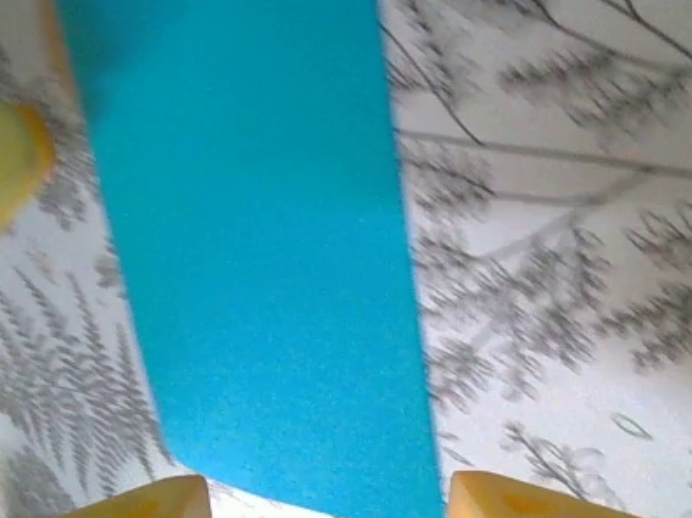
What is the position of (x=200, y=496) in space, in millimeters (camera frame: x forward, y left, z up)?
(87, 19, -30)

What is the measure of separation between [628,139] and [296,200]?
2.68 inches

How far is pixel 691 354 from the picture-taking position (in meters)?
0.10

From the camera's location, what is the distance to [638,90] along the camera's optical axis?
93mm

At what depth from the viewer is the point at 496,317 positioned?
121mm

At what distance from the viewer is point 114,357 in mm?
222

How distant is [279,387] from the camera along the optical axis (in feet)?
0.55

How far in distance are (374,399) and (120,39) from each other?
10.5cm

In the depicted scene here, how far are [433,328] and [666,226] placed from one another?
0.05 meters

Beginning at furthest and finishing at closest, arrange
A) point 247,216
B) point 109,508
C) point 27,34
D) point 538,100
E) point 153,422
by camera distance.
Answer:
point 153,422 > point 27,34 > point 247,216 > point 538,100 > point 109,508

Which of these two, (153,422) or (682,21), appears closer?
(682,21)

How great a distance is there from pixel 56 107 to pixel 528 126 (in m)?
0.14

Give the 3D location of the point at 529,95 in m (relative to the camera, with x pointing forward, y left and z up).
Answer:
(0.103, -0.028, 0.025)

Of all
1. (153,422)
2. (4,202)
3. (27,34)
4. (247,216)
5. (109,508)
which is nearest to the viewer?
(109,508)

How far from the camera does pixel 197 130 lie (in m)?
0.16

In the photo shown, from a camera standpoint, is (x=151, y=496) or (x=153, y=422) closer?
(x=151, y=496)

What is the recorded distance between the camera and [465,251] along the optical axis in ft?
0.39

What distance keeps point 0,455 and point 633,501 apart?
328mm

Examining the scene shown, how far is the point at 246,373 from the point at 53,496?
7.53 inches

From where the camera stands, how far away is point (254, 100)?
0.461 ft

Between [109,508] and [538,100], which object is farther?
[538,100]

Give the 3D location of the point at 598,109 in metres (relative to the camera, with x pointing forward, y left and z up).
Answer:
(0.097, -0.036, 0.021)

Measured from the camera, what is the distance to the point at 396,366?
5.52 inches
